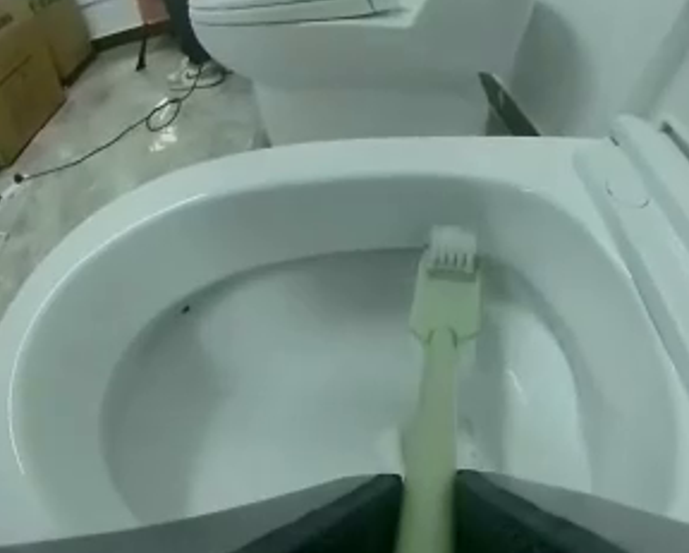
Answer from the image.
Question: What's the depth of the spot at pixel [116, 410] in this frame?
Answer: 26.0 centimeters

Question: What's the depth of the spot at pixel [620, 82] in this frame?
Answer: 55.0 centimeters

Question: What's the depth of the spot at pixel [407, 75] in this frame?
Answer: 71.7 centimeters

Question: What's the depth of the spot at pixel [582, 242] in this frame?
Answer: 22.3 centimeters

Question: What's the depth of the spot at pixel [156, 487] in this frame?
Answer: 26.1 centimeters

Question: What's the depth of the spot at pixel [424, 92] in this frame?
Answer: 78.4 centimeters

